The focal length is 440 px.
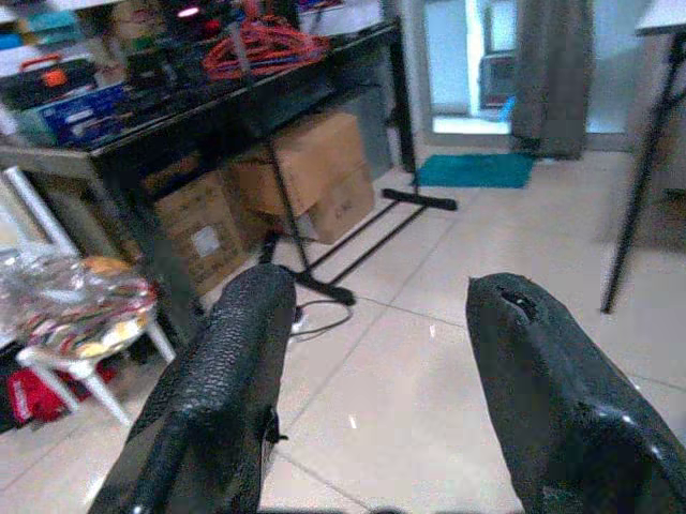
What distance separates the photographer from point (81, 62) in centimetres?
130.8

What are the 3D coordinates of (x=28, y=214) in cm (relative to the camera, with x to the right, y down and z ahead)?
(-109.5, -14.5, 148.2)

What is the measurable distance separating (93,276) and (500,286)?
122.5cm

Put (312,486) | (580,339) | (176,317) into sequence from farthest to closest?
(176,317) → (312,486) → (580,339)

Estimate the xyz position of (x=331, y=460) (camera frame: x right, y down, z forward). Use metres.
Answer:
(-0.039, 0.474, 1.014)

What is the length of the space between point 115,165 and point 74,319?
15.51 inches

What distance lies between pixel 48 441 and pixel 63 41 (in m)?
1.182

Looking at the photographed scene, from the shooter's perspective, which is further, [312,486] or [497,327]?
[312,486]

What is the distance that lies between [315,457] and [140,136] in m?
0.872

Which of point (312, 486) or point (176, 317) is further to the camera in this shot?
point (176, 317)

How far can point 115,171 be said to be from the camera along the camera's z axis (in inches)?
40.25

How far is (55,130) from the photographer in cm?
122.1

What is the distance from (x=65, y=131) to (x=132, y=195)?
0.340 meters

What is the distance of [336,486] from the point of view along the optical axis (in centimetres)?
96.5

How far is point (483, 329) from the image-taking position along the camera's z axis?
92 mm

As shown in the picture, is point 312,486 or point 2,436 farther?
point 2,436

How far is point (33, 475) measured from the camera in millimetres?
1159

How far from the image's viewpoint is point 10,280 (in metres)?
1.160

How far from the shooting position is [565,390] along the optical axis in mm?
63

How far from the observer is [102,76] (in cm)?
134.9

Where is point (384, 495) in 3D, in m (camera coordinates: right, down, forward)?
(0.077, 0.510, 0.931)

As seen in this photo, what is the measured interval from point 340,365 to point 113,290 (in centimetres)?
63.1

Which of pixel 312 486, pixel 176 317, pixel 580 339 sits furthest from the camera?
pixel 176 317
